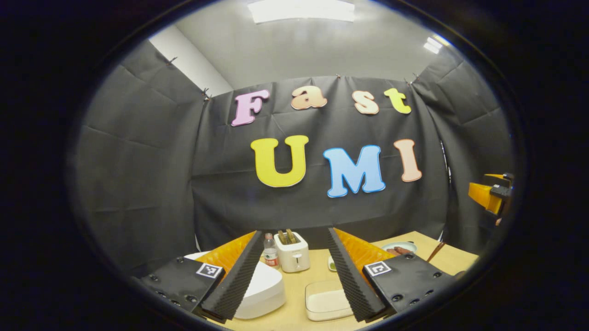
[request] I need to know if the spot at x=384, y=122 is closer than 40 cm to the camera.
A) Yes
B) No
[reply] B
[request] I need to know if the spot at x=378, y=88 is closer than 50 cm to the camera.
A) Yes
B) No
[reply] B
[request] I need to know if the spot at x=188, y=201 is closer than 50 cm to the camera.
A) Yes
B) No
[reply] B
